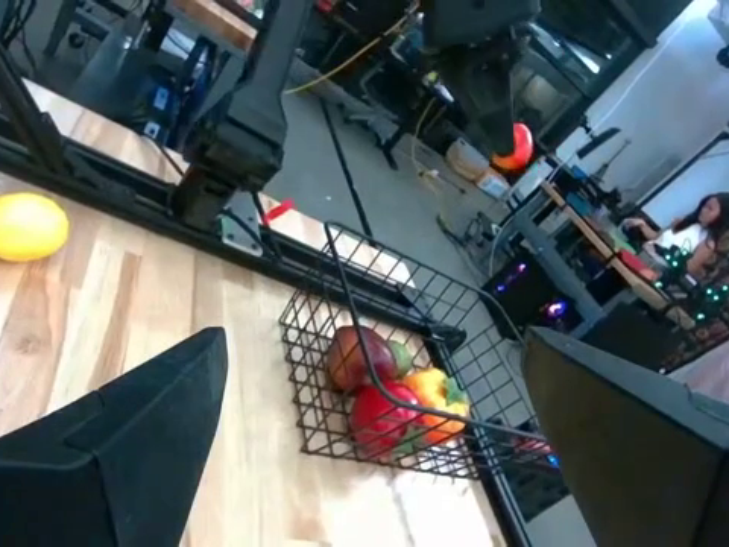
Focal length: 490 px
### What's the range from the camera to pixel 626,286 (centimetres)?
310.5 cm

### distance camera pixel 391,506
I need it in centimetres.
45.2 cm

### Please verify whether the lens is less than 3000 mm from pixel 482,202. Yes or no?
No

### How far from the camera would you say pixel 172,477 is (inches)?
3.1 in

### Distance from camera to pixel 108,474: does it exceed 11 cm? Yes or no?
No

